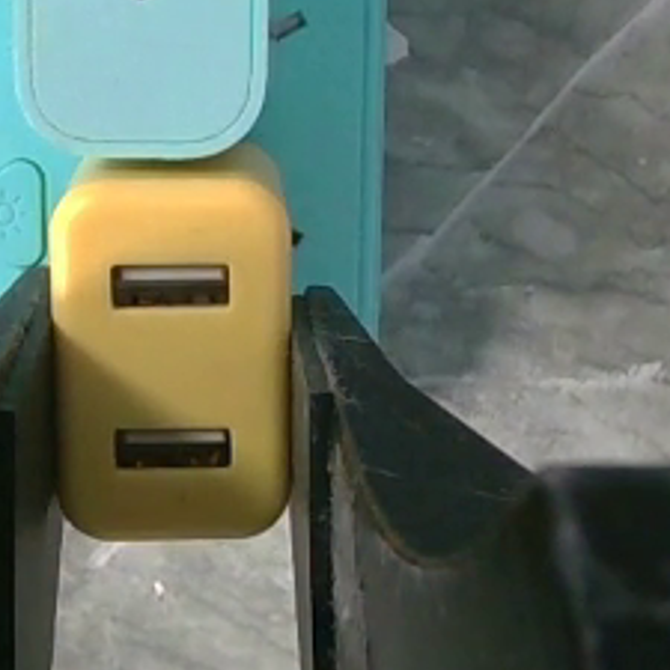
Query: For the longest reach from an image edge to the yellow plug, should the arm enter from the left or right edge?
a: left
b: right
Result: b
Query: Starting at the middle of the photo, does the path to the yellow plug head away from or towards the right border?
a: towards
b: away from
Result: b
